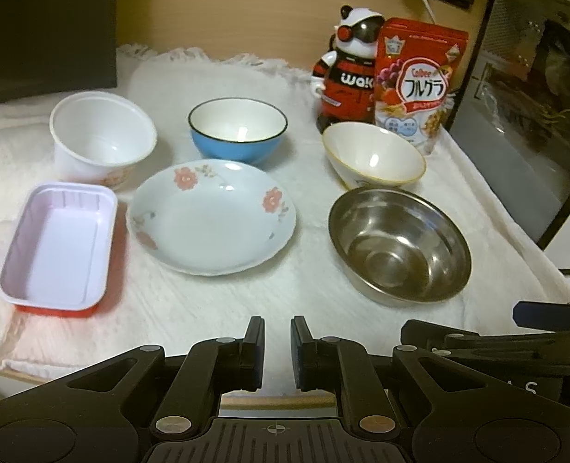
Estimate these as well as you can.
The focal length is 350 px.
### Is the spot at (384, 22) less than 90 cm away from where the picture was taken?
yes

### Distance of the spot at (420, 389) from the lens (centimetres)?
7.0 cm

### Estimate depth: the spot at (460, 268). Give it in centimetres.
35.8 cm

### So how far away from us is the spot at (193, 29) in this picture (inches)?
21.8 in

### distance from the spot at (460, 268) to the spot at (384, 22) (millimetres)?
398 mm

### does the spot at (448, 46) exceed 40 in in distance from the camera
no

